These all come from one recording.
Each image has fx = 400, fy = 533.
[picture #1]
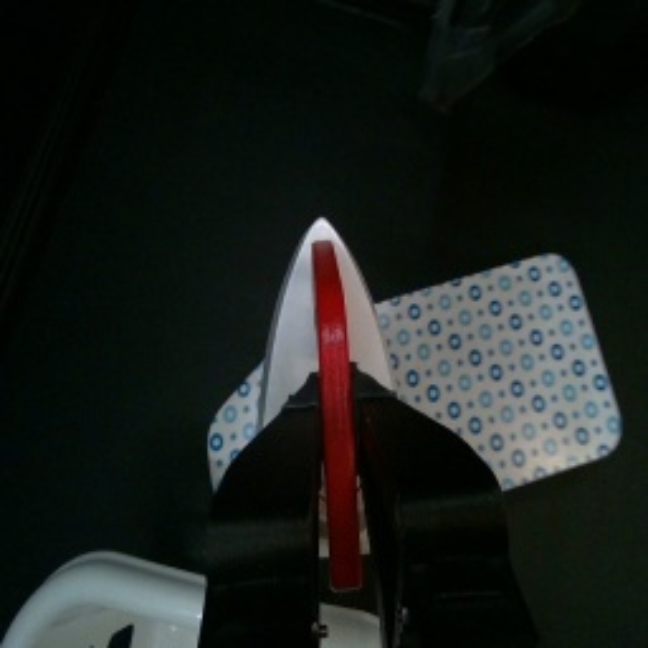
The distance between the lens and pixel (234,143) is 33.6 centimetres.
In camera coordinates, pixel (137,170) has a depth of 33.4 centimetres.
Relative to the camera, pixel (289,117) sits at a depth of 33.9 centimetres.
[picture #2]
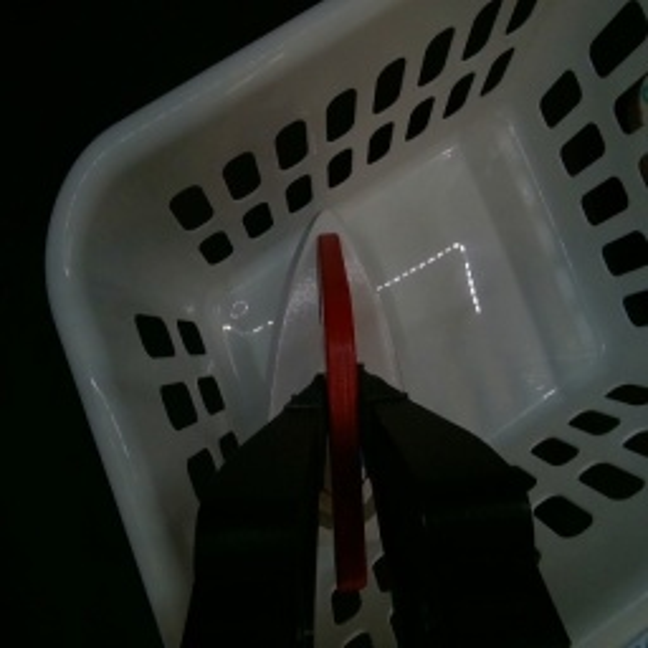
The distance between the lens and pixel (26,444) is 25.2 centimetres.
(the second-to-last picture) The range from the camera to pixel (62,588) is 15.5 centimetres.
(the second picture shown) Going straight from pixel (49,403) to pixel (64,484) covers 4.0 centimetres.
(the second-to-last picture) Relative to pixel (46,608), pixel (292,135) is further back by 18.3 centimetres.
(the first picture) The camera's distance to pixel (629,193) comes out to 31.7 centimetres.
